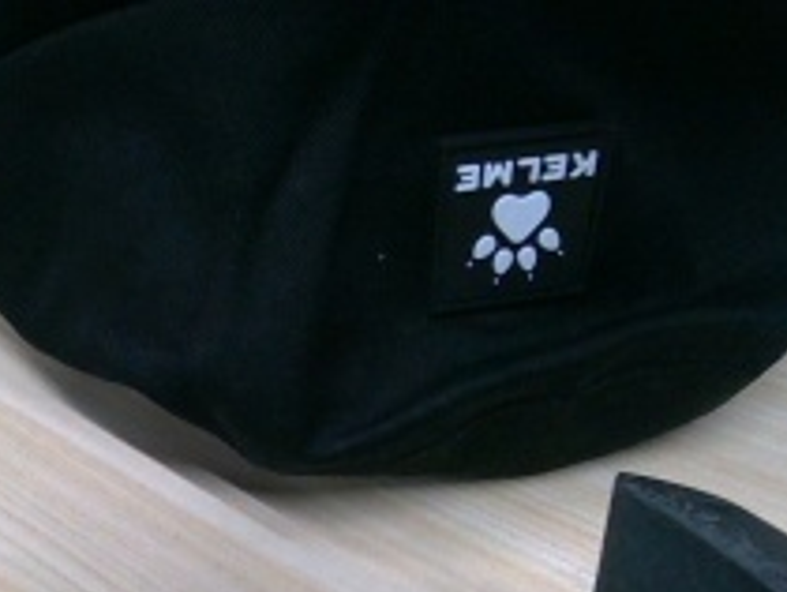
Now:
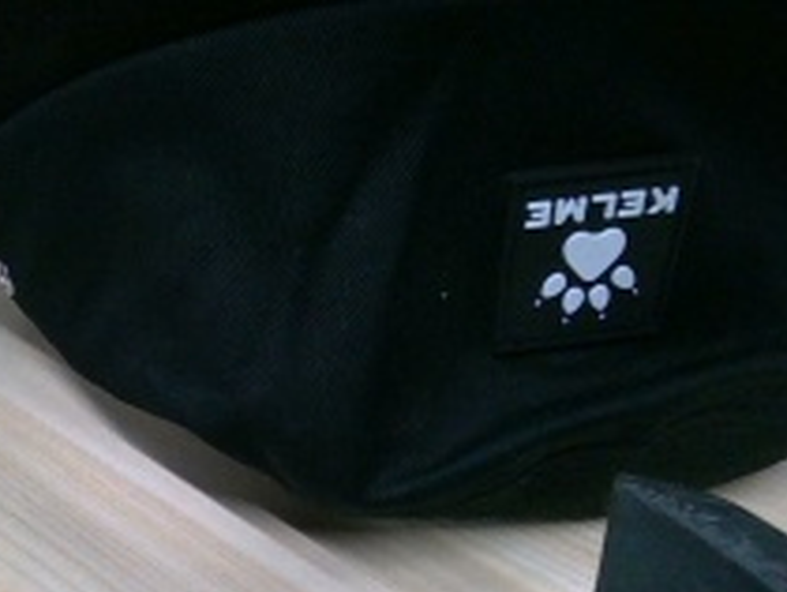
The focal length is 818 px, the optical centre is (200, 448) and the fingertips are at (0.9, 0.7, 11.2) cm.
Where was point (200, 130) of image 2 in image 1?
[141, 96]
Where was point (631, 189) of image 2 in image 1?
[554, 153]
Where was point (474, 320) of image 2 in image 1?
[410, 280]
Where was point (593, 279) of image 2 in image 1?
[521, 241]
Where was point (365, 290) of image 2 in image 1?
[304, 251]
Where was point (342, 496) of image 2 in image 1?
[287, 452]
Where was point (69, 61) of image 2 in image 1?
[9, 29]
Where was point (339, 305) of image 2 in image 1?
[279, 265]
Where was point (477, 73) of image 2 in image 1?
[405, 39]
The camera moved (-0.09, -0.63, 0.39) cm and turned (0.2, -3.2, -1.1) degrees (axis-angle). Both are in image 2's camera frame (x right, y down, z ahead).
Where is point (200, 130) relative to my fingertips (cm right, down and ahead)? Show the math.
In image 1: (141, 96)
Lens distortion: small
Without the rotation = (141, 96) rotated by (-0.2, 3.2, 1.1) degrees = (194, 100)
Disparity in y = 100 − 130 = -30 px
Pixels from centre = 100 − 448 = -348 px
Depth = (focal length × move down − pixels from centre × move ahead) ÷ disparity = (818 × (-0.63) − (-348) × 0.39) ÷ (-30) = (-515.34 − (-135.72)) ÷ (-30) = -379.62 ÷ (-30) = 12.7 cm
Right of the camera = (x − centre x) × depth ÷ focal length = (200 − 200) × 12.7 ÷ 818 = 0.0 cm
Down from the camera = (y − centre y) × depth ÷ focal length = (130 − 448) × 12.7 ÷ 818 = -4.9 cm
Offset = (right, down, depth) − fingertips = (0.0, -4.9, 12.7) − (0.9, 0.7, 11.2) = (-0.9, -5.6, 1.5) cm
Would the fingertips close on that exact spot? no
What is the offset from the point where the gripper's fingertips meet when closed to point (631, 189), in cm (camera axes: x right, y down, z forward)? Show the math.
In image 1: (554, 153)
Lens distortion: small
Without the rotation = (554, 153) rotated by (-0.2, 3.2, 1.1) degrees = (615, 156)
Disparity in y = 156 − 189 = -33 px
Pixels from centre = 156 − 448 = -292 px
Depth = (focal length × move down − pixels from centre × move ahead) ÷ disparity = (818 × (-0.63) − (-292) × 0.39) ÷ (-33) = (-515.34 − (-113.88)) ÷ (-33) = -401.46 ÷ (-33) = 12.2 cm
Right of the camera = (x − centre x) × depth ÷ focal length = (631 − 200) × 12.2 ÷ 818 = 6.4 cm
Down from the camera = (y − centre y) × depth ÷ focal length = (189 − 448) × 12.2 ÷ 818 = -3.9 cm
Offset = (right, down, depth) − fingertips = (6.4, -3.9, 12.2) − (0.9, 0.7, 11.2) = (5.5, -4.6, 1.0) cm
Would the fingertips close on that exact spot? no
